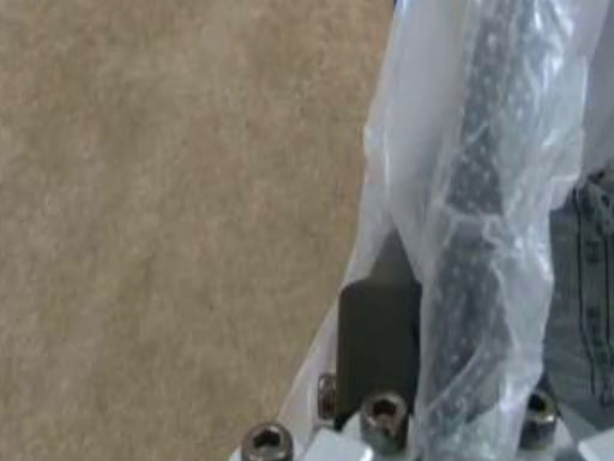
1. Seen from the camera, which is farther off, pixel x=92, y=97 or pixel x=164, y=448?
pixel x=92, y=97
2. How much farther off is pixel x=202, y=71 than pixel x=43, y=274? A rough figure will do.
3 in
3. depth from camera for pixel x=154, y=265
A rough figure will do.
18 in
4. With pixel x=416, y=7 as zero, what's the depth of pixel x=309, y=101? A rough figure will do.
16 in
